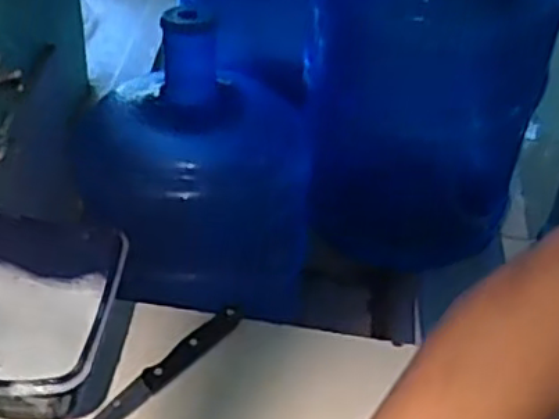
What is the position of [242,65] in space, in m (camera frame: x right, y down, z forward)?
(-0.055, -0.208, 1.164)

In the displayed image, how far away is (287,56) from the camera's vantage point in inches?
46.12

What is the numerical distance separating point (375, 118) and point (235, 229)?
193mm

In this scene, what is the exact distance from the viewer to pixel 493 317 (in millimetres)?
430

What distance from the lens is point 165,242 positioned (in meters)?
0.807

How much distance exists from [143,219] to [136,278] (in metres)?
0.069

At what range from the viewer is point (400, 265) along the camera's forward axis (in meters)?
0.969

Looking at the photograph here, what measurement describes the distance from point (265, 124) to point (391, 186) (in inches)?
6.13

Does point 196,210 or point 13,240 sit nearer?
point 13,240

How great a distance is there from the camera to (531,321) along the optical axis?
16.62 inches

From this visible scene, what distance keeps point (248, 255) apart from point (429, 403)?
1.465 ft

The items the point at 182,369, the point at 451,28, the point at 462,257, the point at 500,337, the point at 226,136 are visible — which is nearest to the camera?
the point at 500,337

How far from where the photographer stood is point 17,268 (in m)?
0.668

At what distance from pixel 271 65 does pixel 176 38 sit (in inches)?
15.36

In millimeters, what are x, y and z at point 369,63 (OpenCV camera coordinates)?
(91, -148, 822)

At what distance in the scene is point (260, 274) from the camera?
2.811 ft

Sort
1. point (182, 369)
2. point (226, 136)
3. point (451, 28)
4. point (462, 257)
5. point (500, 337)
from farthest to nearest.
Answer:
point (462, 257)
point (226, 136)
point (451, 28)
point (182, 369)
point (500, 337)

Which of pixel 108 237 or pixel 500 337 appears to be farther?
pixel 108 237

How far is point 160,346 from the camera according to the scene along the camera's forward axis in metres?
0.663

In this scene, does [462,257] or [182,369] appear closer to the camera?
[182,369]

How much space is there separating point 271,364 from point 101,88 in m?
0.684

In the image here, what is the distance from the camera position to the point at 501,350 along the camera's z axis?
418mm

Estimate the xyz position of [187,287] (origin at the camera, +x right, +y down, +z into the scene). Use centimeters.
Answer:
(-9.7, 8.3, 84.0)
